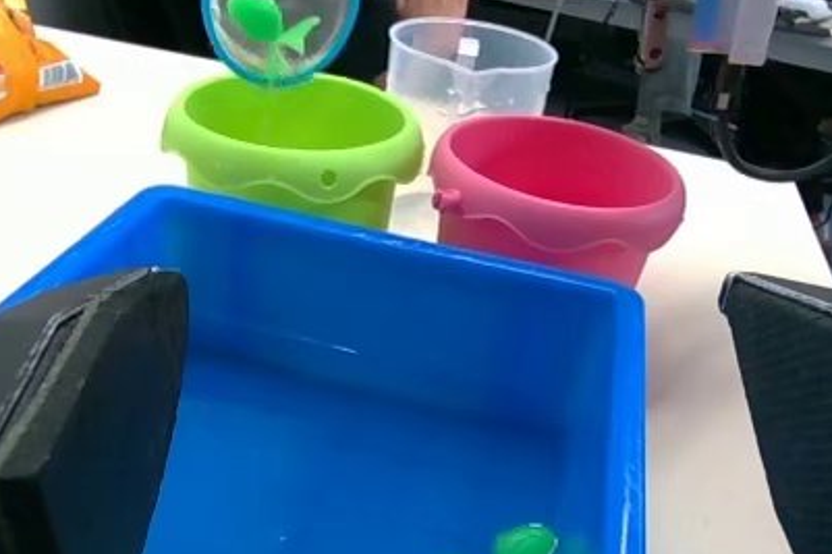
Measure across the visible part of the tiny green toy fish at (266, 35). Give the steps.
Real size ≈ 3.3 cm
Opposite edges: (236, 22), (306, 52)
Apparent size = √((306 - 236)² + (52 - 22)²) = 76 px
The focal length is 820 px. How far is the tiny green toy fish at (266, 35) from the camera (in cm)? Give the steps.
Distance from the camera = focal length × real size / apparent size = 820 × 3.3 / 76 = 35.6 cm
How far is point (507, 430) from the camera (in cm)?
32.0
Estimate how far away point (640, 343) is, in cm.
26.3
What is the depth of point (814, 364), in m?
0.08
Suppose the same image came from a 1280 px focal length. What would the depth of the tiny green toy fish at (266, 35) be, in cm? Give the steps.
Distance from the camera = focal length × real size / apparent size = 1280 × 3.3 / 76 = 55.6 cm
